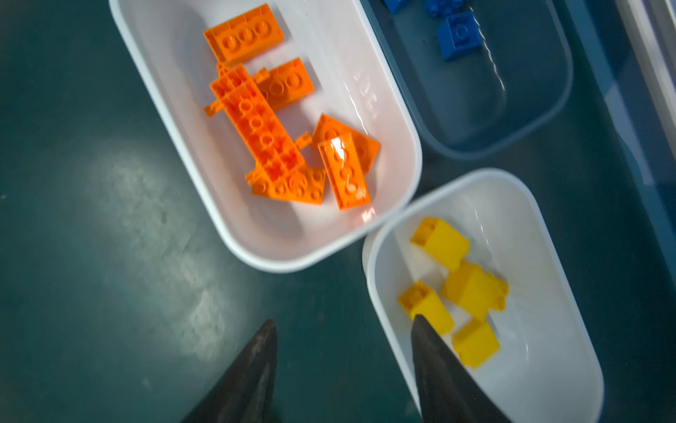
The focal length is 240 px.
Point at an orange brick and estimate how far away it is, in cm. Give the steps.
Location: (243, 37)
Opposite edges: (212, 51), (277, 22)
Size in the image = √((277 − 212)² + (51 − 22)²) = 71 px
Physical size ≈ 6.6 cm
Distance = focal length × physical size ÷ size in the image = 240 × 6.6 ÷ 71 = 22.3 cm
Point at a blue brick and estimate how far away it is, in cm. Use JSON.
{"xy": [458, 36], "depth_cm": 24.6}
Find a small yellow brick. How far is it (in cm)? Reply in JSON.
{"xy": [475, 341], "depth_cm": 24.3}
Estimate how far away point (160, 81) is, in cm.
16.6
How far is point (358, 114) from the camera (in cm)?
24.9
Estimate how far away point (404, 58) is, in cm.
25.6
